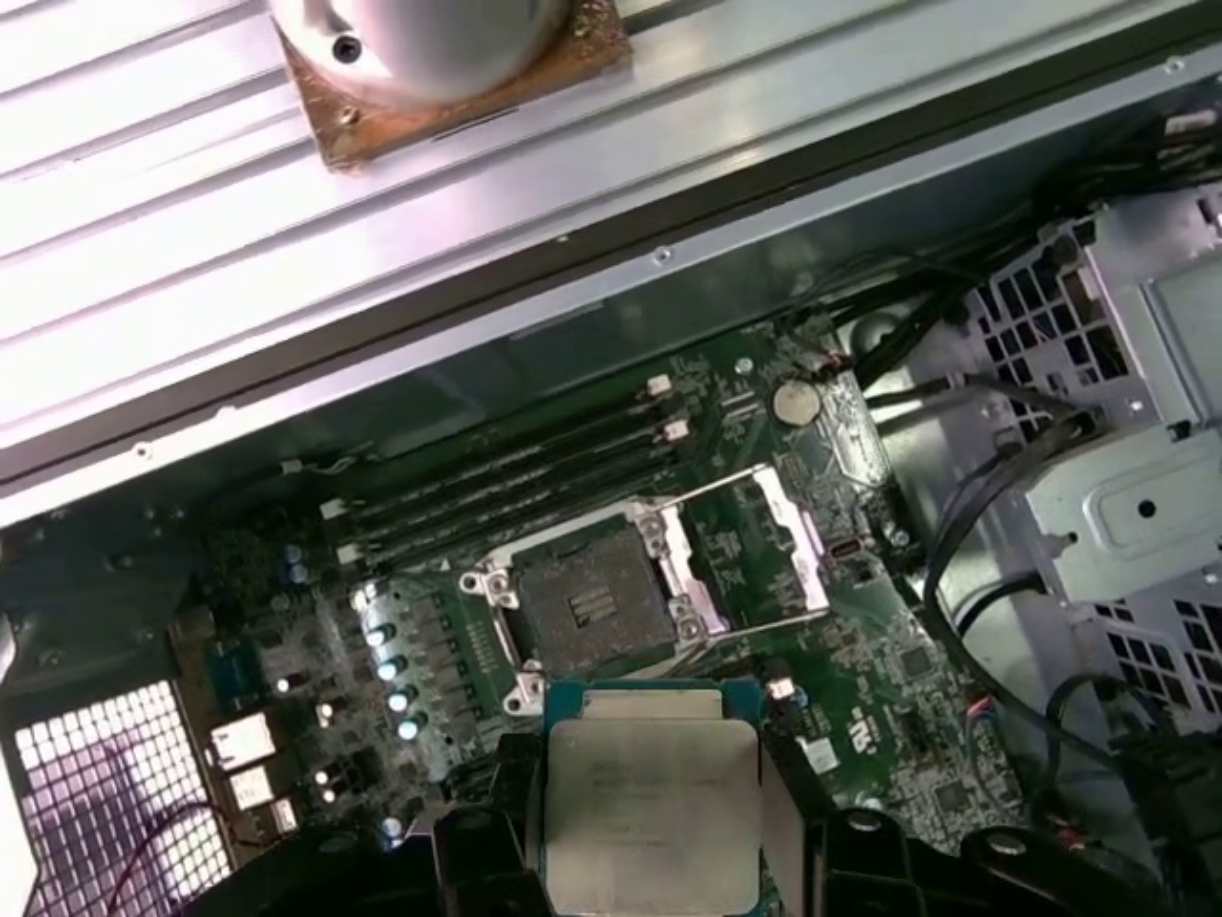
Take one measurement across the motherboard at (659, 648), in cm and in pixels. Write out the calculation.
True size ≈ 27.1 cm
Edges: (296, 766), (893, 573)
Size in the image = sqrt((893 - 296)^2 + (766 - 573)^2) = 627 px
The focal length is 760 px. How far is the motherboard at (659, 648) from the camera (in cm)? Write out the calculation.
Depth = focal length * true size / size in the image = 760 * 27.1 / 627 = 32.8 cm
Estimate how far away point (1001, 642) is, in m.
0.338
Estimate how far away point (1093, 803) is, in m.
0.315
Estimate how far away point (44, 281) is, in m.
0.359
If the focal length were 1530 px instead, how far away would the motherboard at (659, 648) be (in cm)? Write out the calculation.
Depth = focal length * true size / size in the image = 1530 * 27.1 / 627 = 66.1 cm
